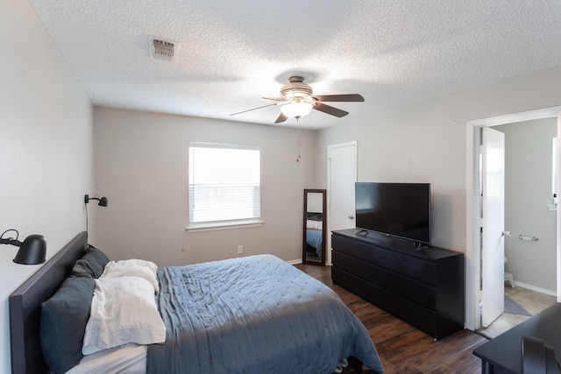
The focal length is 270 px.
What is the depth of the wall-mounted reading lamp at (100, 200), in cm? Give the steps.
Edges: (84, 199), (107, 202)
Real size ≈ 25.9 cm
Apparent size = √((107 − 84)² + (202 − 199)²) = 23 px
Depth = focal length × real size / apparent size = 270 × 25.9 / 23 = 304.0 cm
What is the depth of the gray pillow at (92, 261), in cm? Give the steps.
Edges: (92, 245), (75, 275)
Real size ≈ 28.0 cm
Apparent size = √((92 − 75)² + (275 − 245)²) = 34 px
Depth = focal length × real size / apparent size = 270 × 28.0 / 34 = 222.4 cm
